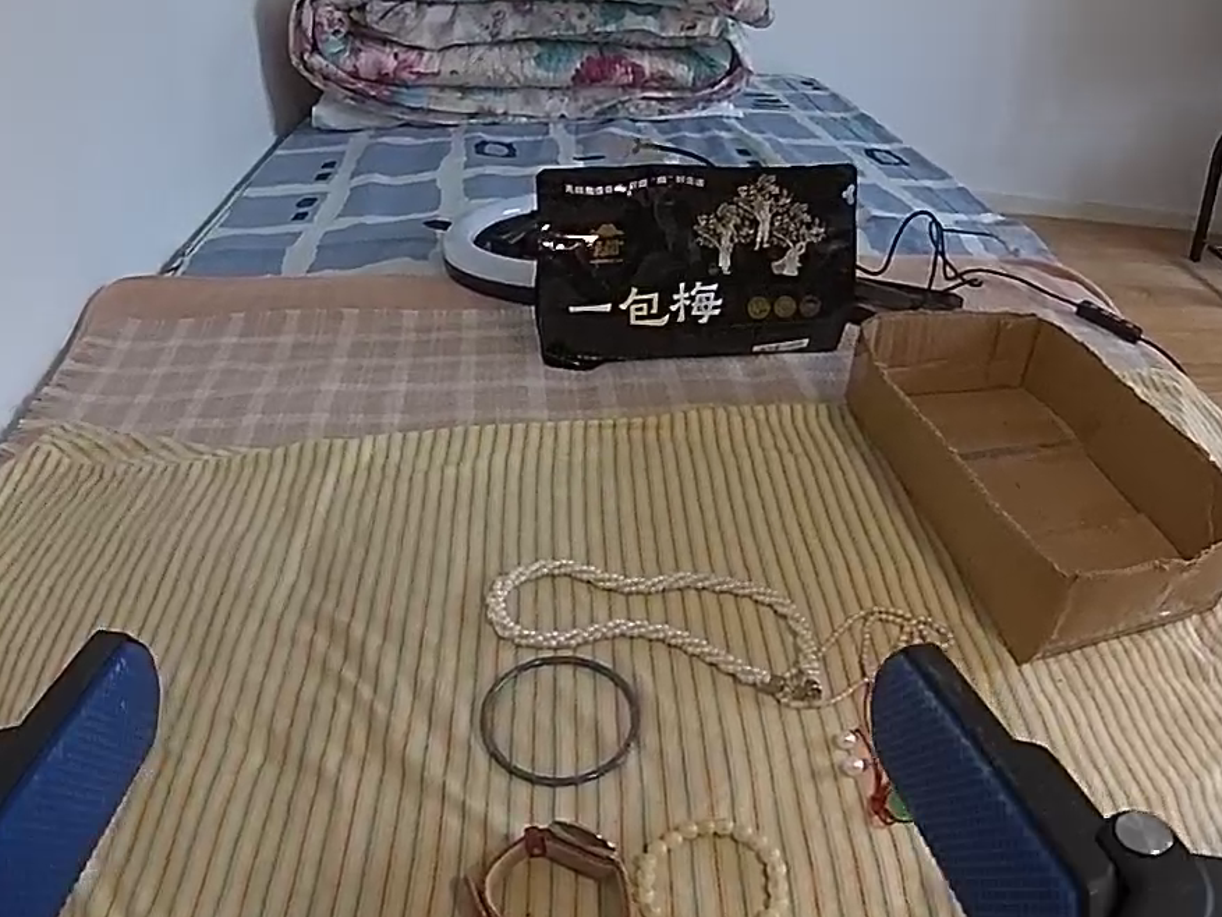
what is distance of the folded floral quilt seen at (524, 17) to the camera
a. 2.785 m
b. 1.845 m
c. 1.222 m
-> c
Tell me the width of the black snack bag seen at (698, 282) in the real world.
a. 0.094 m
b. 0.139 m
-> b
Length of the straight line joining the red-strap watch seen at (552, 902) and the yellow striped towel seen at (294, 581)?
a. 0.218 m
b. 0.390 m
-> a
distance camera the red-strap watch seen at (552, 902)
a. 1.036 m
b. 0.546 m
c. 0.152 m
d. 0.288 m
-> d
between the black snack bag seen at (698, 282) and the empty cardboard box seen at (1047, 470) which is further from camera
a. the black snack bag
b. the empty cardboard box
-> a
